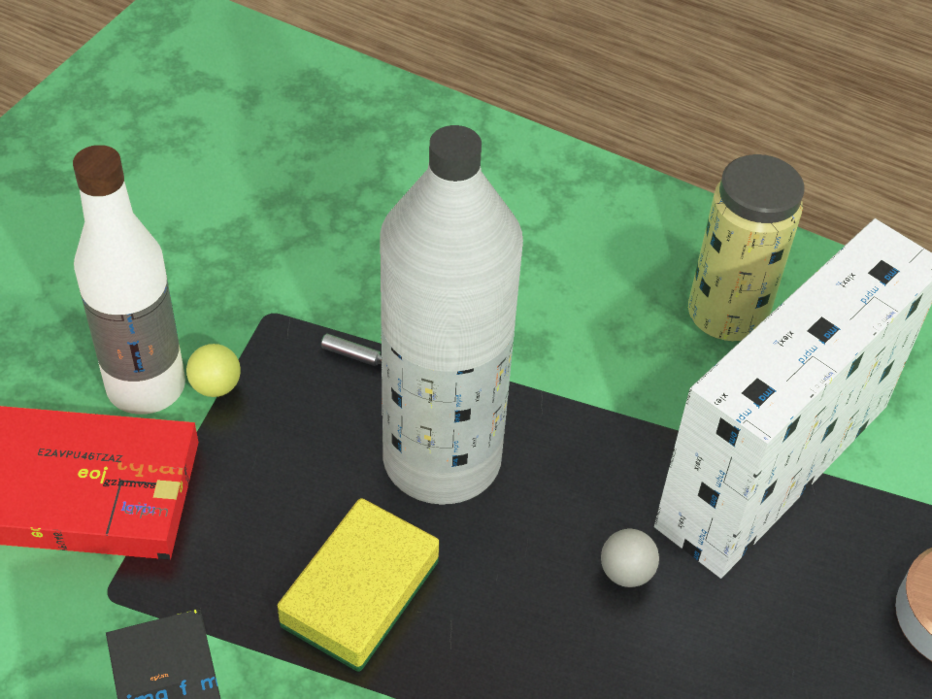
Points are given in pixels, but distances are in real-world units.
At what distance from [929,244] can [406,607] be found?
173.4 cm

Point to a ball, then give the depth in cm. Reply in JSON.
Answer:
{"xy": [213, 370], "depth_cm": 106.8}

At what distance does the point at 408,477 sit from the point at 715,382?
24.1 centimetres

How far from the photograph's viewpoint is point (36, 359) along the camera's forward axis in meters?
1.11

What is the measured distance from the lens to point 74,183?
1.23 m

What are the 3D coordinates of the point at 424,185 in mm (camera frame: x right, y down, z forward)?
(-24, -96, 849)

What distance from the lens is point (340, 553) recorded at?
0.98 m

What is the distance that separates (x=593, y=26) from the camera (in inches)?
110.36

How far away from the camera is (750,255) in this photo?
1.07 metres

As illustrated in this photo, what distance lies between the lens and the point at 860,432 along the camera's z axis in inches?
43.07

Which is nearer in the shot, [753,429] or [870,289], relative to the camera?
[753,429]

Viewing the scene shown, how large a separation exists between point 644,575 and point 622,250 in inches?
12.82

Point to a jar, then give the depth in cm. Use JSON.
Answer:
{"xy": [746, 246], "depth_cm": 106.1}

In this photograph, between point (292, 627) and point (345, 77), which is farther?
point (345, 77)

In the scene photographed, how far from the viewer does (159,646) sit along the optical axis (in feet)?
2.64

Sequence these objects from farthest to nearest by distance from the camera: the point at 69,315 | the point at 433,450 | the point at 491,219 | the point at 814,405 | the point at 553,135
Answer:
1. the point at 553,135
2. the point at 69,315
3. the point at 433,450
4. the point at 814,405
5. the point at 491,219

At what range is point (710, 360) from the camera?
1138mm

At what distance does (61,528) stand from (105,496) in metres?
0.04

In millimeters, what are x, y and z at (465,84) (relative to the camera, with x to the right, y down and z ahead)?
(-1, -489, 2683)
